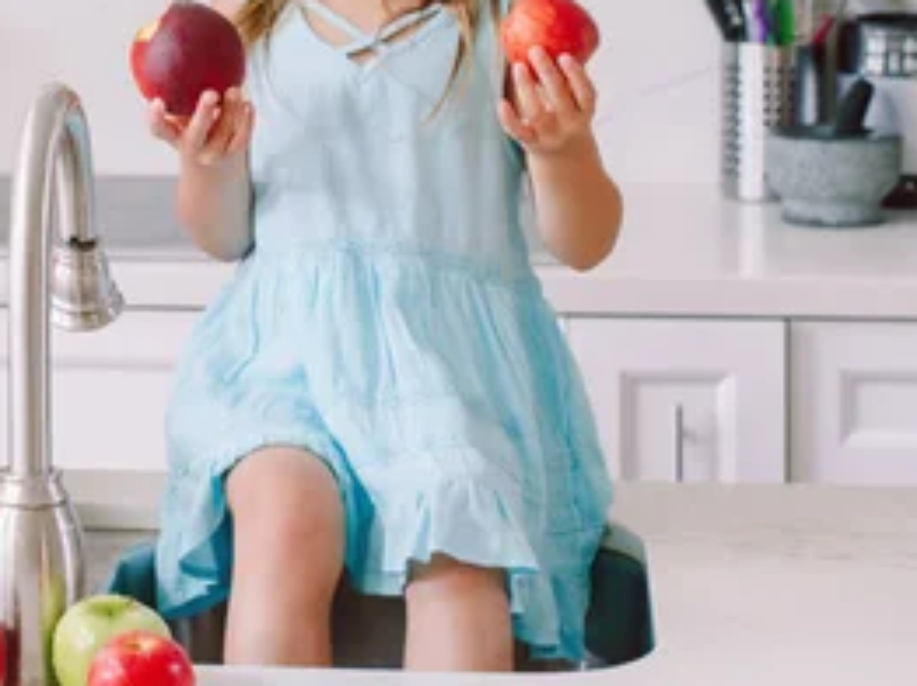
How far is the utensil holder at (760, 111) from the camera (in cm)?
326.2
